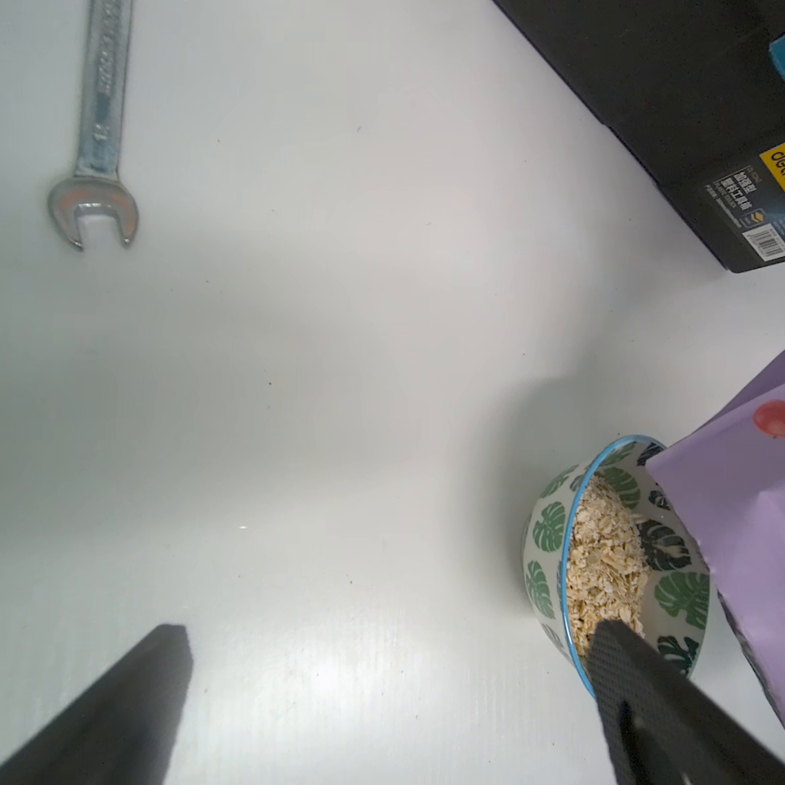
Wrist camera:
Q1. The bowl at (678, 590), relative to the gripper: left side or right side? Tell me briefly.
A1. Right for the bowl.

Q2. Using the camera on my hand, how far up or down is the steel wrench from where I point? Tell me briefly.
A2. Jog 3.0 in up.

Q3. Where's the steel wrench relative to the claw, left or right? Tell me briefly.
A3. Left, I think.

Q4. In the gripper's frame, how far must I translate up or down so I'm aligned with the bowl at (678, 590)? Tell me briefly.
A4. You'd move 4.4 in down.

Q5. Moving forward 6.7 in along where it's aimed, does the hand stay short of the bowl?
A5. Nope.

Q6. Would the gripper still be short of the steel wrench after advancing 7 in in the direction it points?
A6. Nope.

